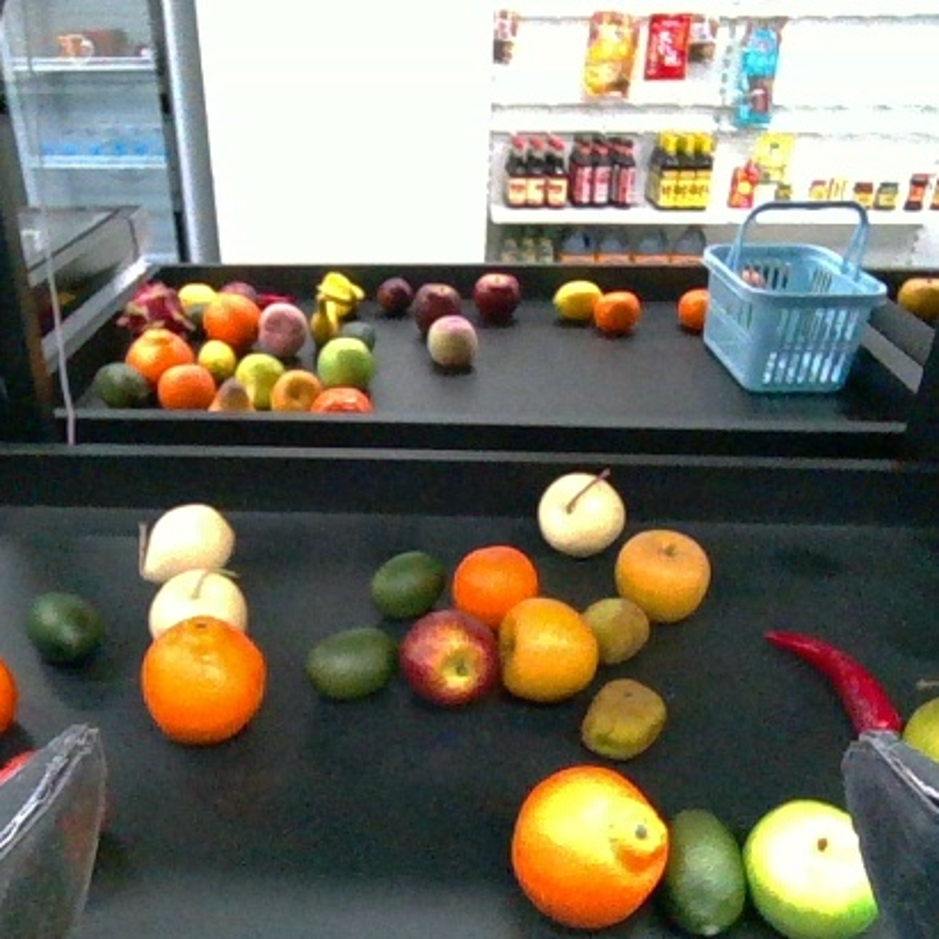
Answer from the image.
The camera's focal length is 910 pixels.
### I need the width of the dark green avocado at (704,873).
approximately 48 mm

### Guess how far the red chilli at (835,677) is from the lens.
approximately 778 mm

### How long is the dark green avocado at (704,873) at its longest point?
approximately 85 mm

### Which of the lemon at (576,300) and the green apple at (809,871) is at the greater distance from the camera?
the lemon

